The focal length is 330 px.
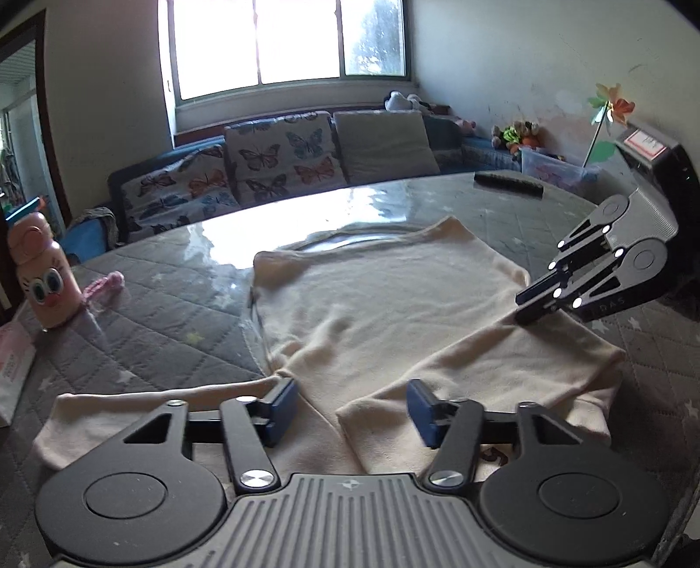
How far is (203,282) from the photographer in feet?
1.19

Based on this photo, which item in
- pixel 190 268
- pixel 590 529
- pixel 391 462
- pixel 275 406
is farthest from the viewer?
pixel 190 268

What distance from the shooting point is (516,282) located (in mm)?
325

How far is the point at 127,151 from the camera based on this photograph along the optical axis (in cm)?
139.5

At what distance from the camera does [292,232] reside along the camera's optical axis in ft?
1.51

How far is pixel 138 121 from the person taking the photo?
1.34 m

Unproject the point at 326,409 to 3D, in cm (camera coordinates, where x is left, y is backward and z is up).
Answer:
(1.8, -21.0, -6.8)

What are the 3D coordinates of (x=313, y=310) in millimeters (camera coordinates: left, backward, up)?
(38, -306, -3)

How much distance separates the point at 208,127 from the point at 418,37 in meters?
2.01

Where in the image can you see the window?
[285, 42]

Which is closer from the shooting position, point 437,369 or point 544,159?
point 437,369

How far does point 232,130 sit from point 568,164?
5.843ft

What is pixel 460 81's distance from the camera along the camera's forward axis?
1.99 meters

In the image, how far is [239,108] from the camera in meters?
2.03

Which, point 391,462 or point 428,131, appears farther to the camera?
point 428,131

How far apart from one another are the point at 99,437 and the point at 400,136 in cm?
204.8

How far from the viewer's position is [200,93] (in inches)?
76.70

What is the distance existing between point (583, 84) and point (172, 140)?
7.803 feet
